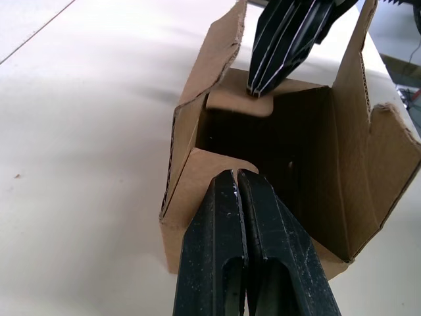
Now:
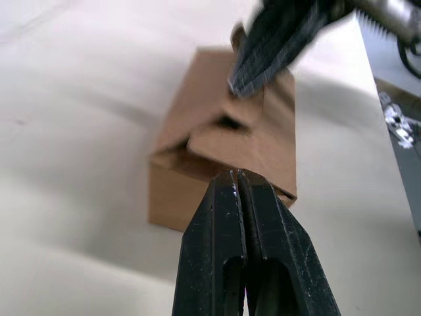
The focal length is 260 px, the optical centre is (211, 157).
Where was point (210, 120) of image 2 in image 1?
moved
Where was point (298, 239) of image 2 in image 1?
on the gripper
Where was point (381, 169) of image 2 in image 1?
hidden
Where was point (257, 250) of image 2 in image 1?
on the gripper
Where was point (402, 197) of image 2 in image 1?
out of view
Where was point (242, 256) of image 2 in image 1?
on the gripper
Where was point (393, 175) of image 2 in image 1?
out of view
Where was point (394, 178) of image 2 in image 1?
out of view
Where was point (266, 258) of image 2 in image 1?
on the gripper
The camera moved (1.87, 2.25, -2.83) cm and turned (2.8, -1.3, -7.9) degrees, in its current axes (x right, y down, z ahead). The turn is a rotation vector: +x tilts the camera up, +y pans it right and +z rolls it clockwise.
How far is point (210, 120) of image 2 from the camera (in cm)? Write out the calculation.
Same point in image 1: it moved, so can't triangulate
Estimated depth ≈ 11.6 cm
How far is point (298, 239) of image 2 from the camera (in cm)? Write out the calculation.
Same point in image 1: it moves with the camera, so can't triangulate
Estimated depth ≈ 6.2 cm
